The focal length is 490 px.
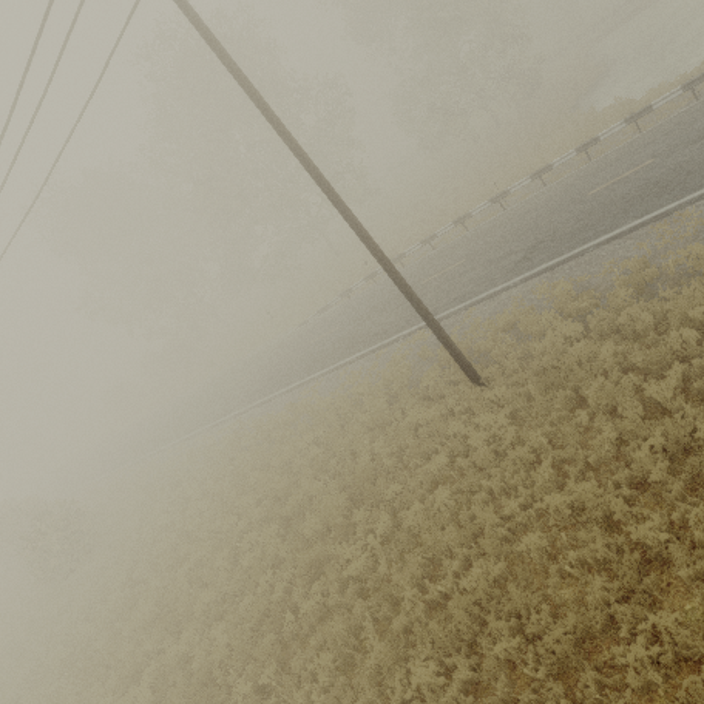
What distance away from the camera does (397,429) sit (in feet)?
44.7

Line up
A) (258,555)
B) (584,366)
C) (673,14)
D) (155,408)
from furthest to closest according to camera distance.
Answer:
(155,408)
(673,14)
(258,555)
(584,366)

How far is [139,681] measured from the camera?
13.3 metres

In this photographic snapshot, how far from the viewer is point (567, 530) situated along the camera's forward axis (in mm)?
8406

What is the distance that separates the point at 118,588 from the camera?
1800 centimetres

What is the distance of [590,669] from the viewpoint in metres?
6.43

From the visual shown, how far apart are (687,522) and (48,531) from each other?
25051 mm

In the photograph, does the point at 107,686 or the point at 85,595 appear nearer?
the point at 107,686

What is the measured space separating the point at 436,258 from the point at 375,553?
1547 cm

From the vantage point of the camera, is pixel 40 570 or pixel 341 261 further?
pixel 341 261

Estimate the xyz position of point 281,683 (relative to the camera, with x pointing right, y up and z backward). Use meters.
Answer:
(-1.39, -6.64, -10.16)

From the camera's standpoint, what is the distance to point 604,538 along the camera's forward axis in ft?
24.5

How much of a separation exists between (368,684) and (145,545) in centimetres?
1323

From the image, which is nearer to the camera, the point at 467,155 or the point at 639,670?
the point at 639,670

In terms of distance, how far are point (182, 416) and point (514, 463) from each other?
26.3 meters

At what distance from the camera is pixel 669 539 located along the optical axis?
692 cm

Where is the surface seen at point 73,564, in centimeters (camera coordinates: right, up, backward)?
(-1285, -981, -2389)

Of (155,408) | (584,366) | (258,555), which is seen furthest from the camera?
(155,408)

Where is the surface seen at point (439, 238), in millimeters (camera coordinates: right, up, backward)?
(4719, 6105, -26139)
